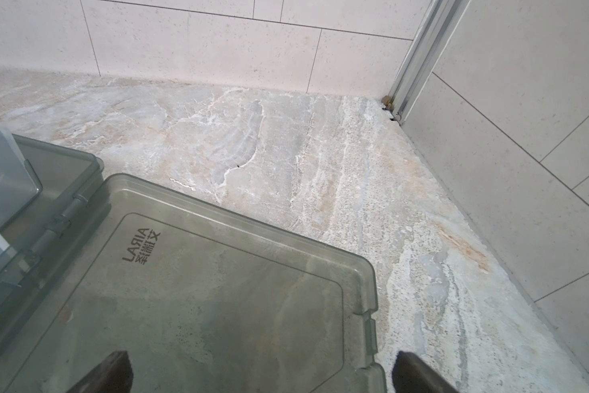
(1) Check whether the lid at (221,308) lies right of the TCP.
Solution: No
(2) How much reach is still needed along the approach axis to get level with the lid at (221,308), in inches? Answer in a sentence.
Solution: The lid at (221,308) is 2.8 inches ahead.
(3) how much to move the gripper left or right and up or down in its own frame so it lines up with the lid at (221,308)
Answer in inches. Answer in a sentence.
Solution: Move the gripper 0.9 inches left and 1.8 inches down.
